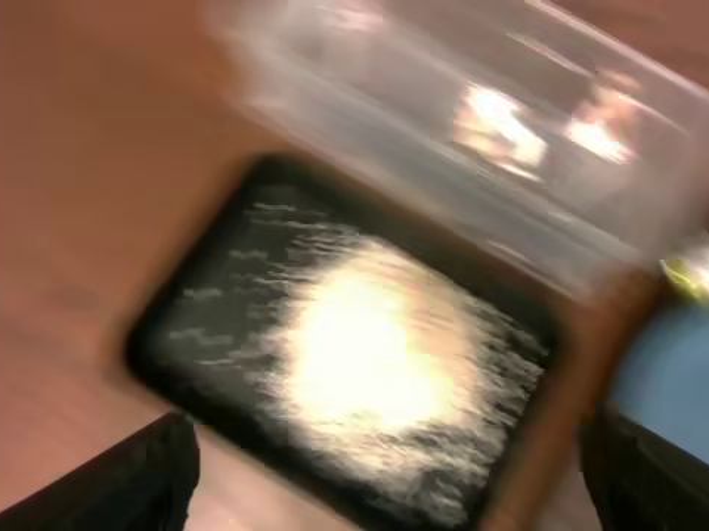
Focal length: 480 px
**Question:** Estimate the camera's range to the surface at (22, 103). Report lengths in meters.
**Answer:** 0.410

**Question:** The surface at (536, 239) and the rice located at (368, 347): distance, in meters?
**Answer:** 0.151

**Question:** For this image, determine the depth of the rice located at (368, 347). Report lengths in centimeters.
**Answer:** 35.6

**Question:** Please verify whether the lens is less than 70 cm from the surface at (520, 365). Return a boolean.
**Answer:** True

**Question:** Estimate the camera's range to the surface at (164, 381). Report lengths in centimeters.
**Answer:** 35.3

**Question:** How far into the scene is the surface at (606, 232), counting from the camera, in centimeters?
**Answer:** 37.6

